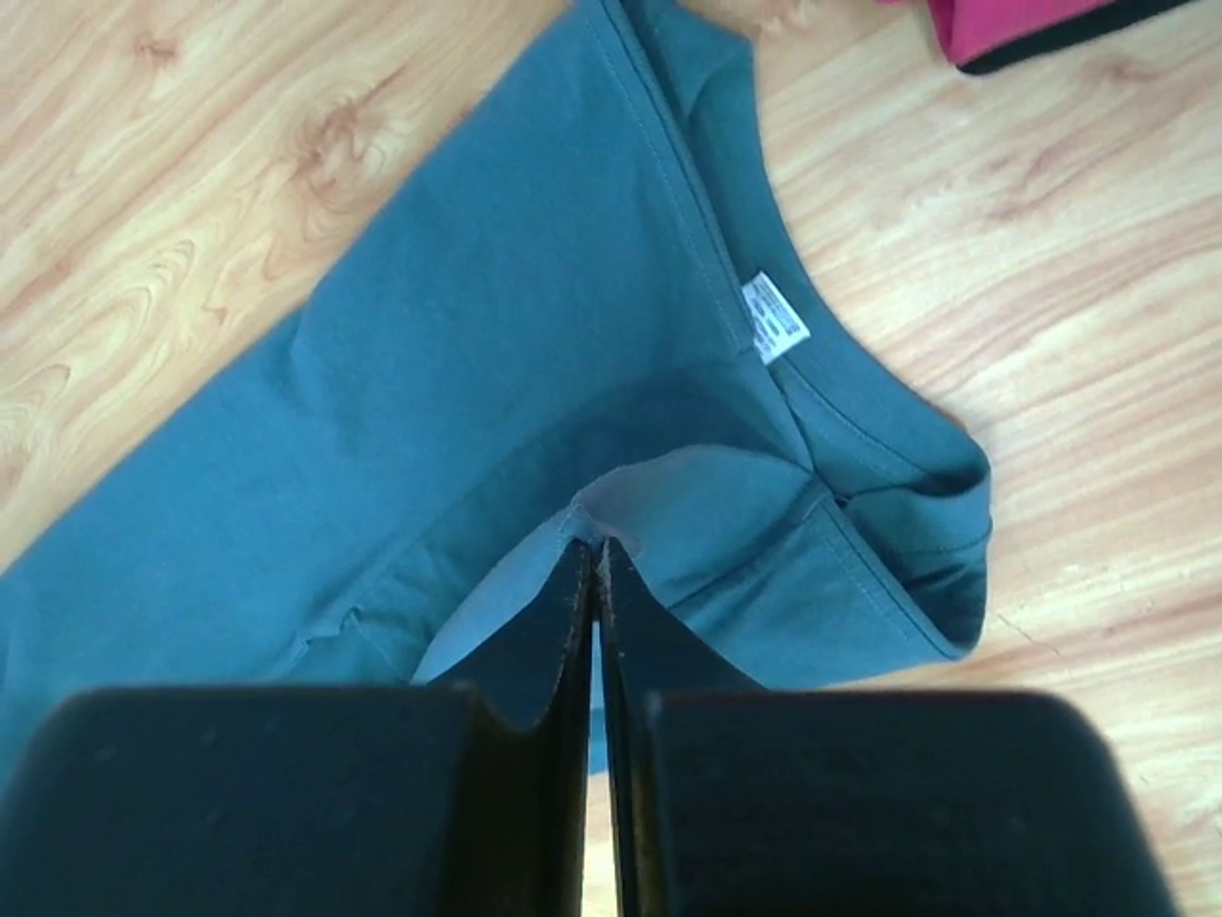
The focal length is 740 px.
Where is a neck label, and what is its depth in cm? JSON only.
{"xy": [772, 318], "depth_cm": 24.4}
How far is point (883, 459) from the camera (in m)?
0.260
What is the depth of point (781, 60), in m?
0.221
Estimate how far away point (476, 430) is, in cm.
28.5
